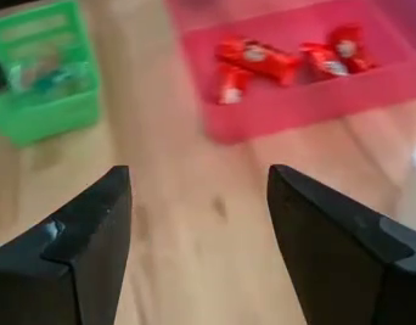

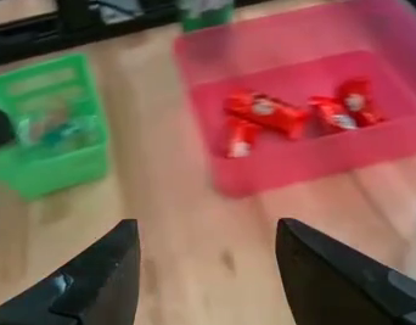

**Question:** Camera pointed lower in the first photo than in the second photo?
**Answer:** yes

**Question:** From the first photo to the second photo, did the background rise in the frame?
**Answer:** no

